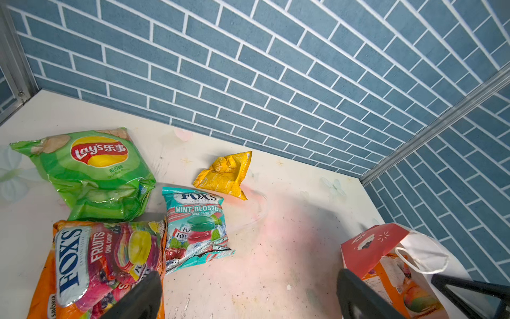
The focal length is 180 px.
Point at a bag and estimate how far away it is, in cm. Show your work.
Pixel: (197, 242)
Edge pixels: (168, 230), (226, 226)
Span in the image = √((226 - 168)² + (230 - 226)²) = 58 px
Actual span ≈ 10.5 cm
Distance from the camera = focal length · actual span / span in the image = 180 · 10.5 / 58 = 32.6 cm
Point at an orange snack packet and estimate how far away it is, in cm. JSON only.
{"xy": [109, 287], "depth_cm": 19.3}
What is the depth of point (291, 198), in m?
0.55
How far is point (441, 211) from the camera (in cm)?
62.8
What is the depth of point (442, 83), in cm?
54.9
